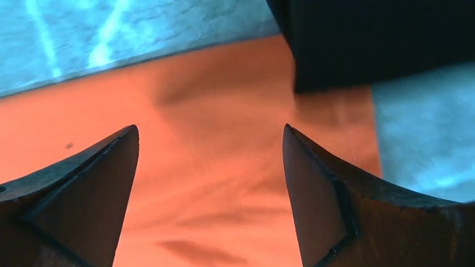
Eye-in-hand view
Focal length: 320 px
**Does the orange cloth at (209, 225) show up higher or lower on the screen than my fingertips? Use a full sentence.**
The orange cloth at (209, 225) is lower in the camera image.

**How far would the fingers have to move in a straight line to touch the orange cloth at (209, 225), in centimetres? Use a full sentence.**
The gap from the gripper tips to the orange cloth is around 9.3 centimeters.

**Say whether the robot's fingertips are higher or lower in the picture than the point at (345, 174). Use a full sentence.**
The robot's fingertips are higher in the picture.

